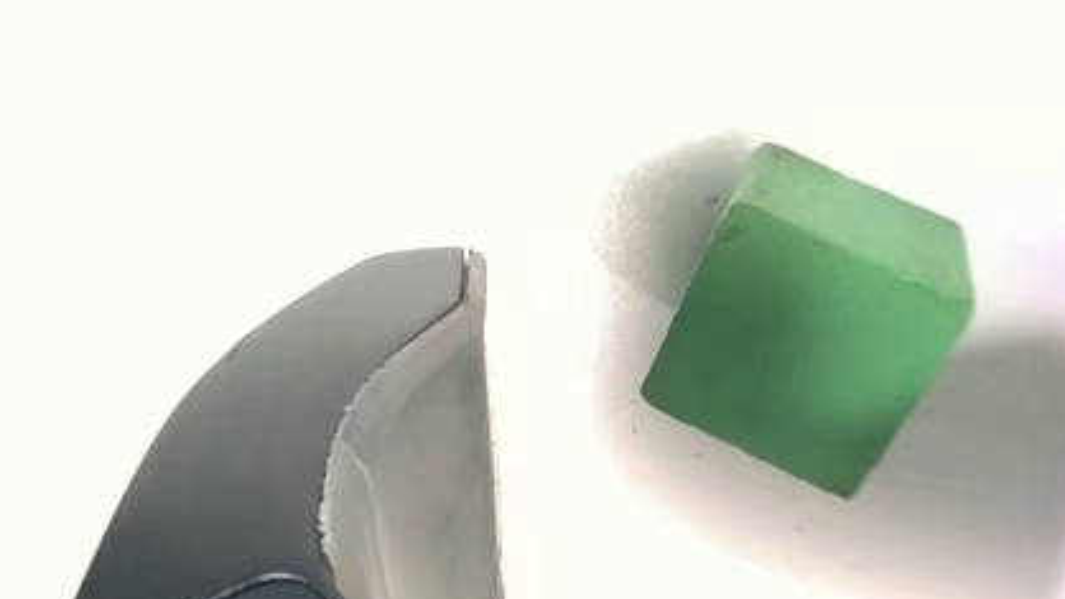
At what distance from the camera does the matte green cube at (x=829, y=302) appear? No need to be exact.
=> 15 cm
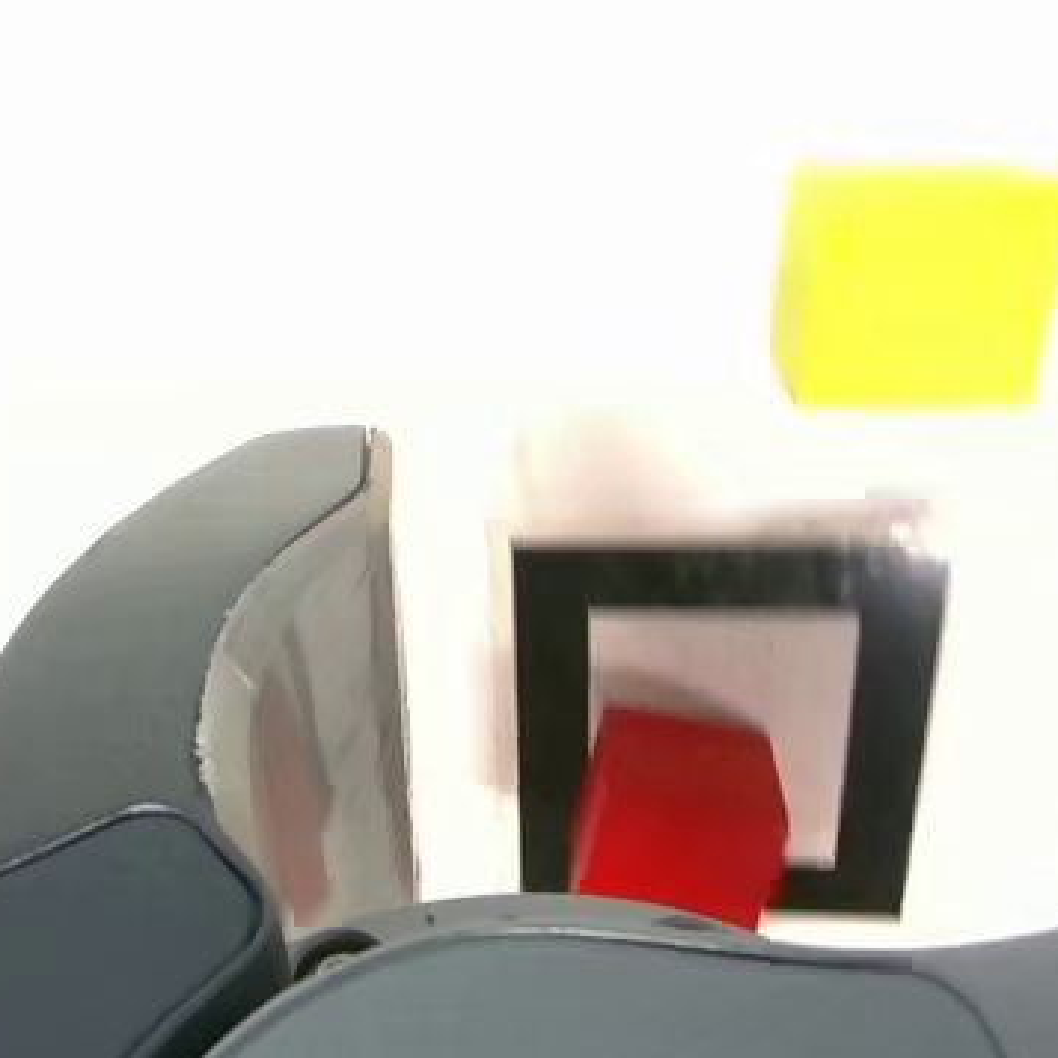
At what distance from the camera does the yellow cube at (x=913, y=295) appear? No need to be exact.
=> 20 cm
